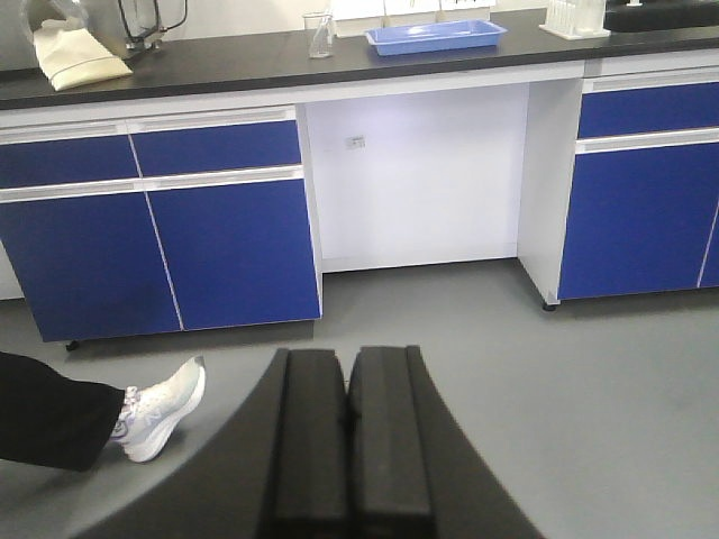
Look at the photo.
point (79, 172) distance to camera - 1.32 m
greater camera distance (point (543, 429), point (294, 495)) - Point (543, 429)
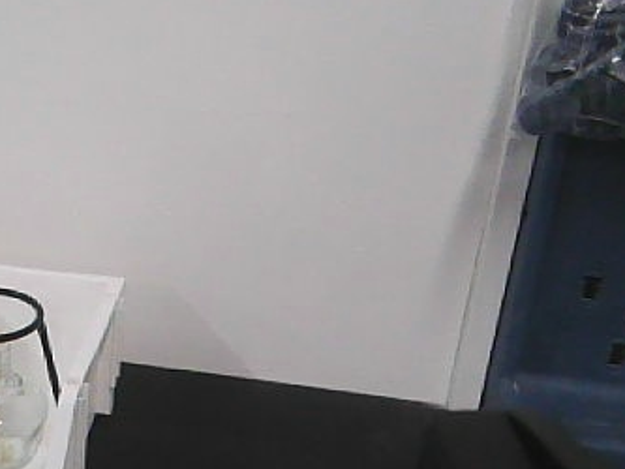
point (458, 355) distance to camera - 0.83 m
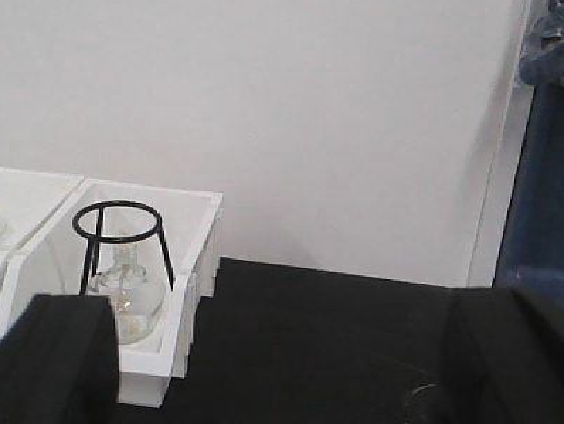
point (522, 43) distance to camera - 0.66 m
